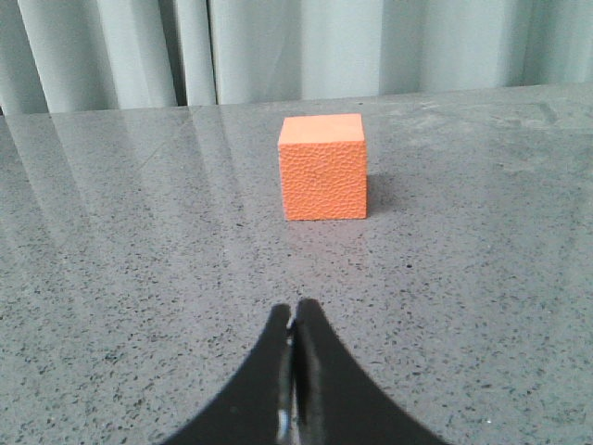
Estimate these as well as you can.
* **depth to the spot at pixel x=571, y=91:** 572 mm
* **depth to the spot at pixel x=253, y=318:** 240 mm
* **depth to the spot at pixel x=217, y=216:** 347 mm
* **depth to the spot at pixel x=78, y=432:** 186 mm
* **depth to the spot at pixel x=534, y=201:** 329 mm
* **depth to the spot at pixel x=390, y=263:** 274 mm
* **estimated depth of the spot at pixel x=134, y=158:** 477 mm
* **the spot at pixel x=217, y=216 ↔ the spot at pixel x=390, y=263 distance:** 140 mm
